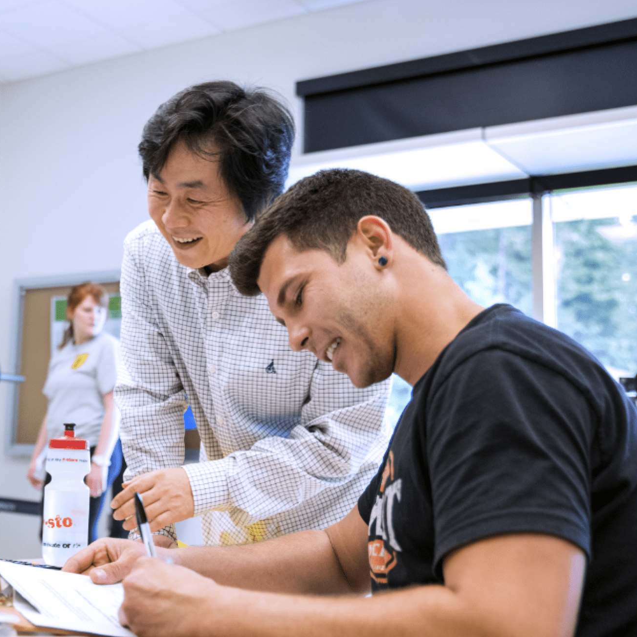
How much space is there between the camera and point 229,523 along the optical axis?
1.47 m

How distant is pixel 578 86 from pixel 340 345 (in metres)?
2.63

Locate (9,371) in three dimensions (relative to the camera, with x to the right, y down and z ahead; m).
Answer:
(-1.84, 0.31, 4.57)

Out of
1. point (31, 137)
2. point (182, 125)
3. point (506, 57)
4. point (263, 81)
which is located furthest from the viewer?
point (31, 137)

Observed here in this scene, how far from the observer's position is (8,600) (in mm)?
847

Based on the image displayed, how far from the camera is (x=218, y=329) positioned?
1443 mm

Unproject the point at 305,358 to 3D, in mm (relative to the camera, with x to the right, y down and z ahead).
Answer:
(-23, 72, 1362)

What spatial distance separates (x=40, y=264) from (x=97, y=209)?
0.53 metres

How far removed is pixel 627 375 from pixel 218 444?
1.97m

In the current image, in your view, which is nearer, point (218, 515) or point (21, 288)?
point (218, 515)

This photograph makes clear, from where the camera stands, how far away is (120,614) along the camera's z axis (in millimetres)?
793

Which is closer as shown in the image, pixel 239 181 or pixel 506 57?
pixel 239 181

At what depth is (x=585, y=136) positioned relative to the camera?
120 inches

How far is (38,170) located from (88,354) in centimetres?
153

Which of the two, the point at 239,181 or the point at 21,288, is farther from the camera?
the point at 21,288

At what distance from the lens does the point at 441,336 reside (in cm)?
87

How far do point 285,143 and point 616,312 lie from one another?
2378 millimetres

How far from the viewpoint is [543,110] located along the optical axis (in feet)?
10.6

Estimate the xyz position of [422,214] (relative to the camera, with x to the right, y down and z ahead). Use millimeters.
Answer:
(135, -136, 1004)

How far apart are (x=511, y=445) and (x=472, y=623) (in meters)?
0.14

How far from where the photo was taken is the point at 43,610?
0.78 meters

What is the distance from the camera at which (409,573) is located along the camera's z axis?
0.76 meters

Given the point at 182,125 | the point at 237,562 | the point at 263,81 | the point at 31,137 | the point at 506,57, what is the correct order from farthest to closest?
the point at 31,137 → the point at 263,81 → the point at 506,57 → the point at 182,125 → the point at 237,562
